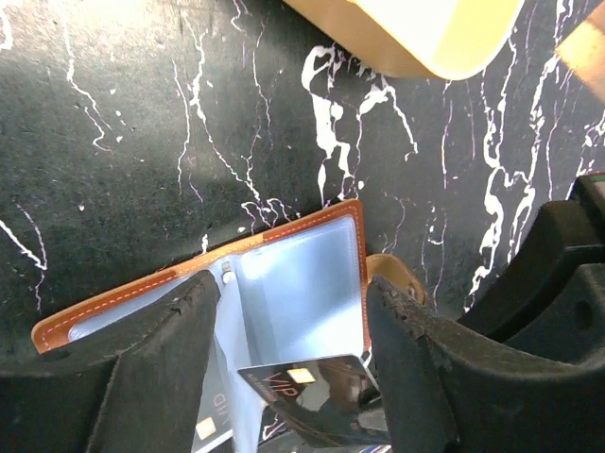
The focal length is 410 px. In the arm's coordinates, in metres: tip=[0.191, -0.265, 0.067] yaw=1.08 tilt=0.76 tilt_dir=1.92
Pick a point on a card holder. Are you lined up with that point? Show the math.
Card holder: pixel (290, 271)
Going straight down, the gripper lands at: (232, 238)
Error right in the image ≈ 0.025 m
Error up in the image ≈ -0.019 m
Image right, in the arm's axes = (cos(yaw), sin(yaw)) = (cos(1.08), sin(1.08)) = (0.471, 0.882)
Image up, in the arm's axes = (-sin(yaw), cos(yaw)) = (-0.882, 0.471)
Move = error right * image right + error up * image up = 0.025 * (0.471, 0.882) + (-0.019) * (-0.882, 0.471) = (0.029, 0.013) m
Target = tip + move = (0.191, -0.265) + (0.029, 0.013) = (0.220, -0.252) m
Length of the move = sqrt(0.029^2 + 0.013^2) = 0.032 m
Lined up (within 0.02 m)? 0.032 >= 0.02, so no
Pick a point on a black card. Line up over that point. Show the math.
Black card: pixel (319, 392)
Going straight down, the gripper lands at: (232, 238)
Error right in the image ≈ 0.013 m
Error up in the image ≈ -0.056 m
Image right, in the arm's axes = (cos(yaw), sin(yaw)) = (cos(1.08), sin(1.08)) = (0.471, 0.882)
Image up, in the arm's axes = (-sin(yaw), cos(yaw)) = (-0.882, 0.471)
Move = error right * image right + error up * image up = 0.013 * (0.471, 0.882) + (-0.056) * (-0.882, 0.471) = (0.056, -0.015) m
Target = tip + move = (0.191, -0.265) + (0.056, -0.015) = (0.247, -0.280) m
Length of the move = sqrt(0.056^2 + (-0.015)^2) = 0.058 m
Lined up before the move (within 0.02 m)? 0.058 >= 0.02, so no
